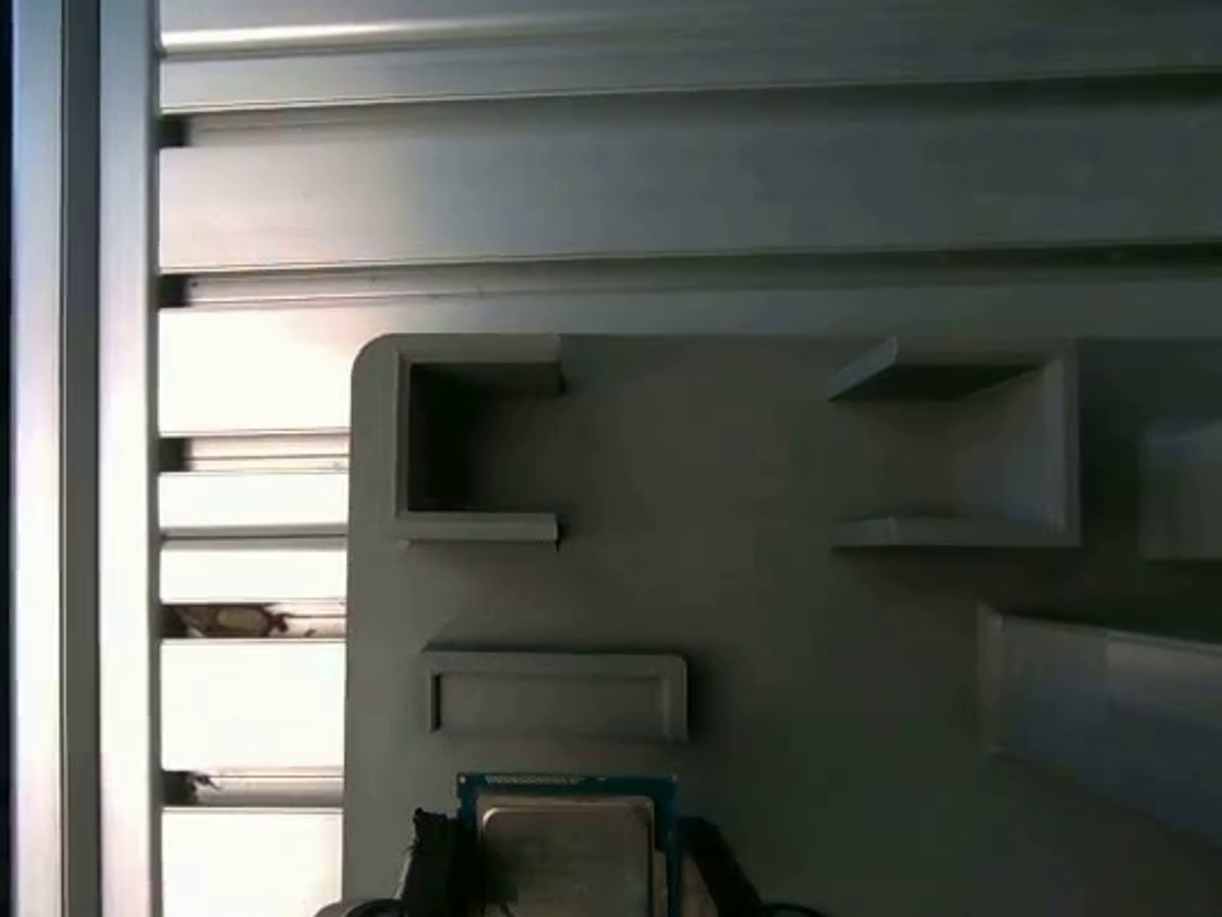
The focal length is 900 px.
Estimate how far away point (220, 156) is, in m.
0.217
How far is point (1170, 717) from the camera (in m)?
0.140
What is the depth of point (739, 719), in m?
0.200
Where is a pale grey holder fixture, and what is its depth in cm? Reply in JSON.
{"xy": [983, 416], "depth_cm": 18.4}
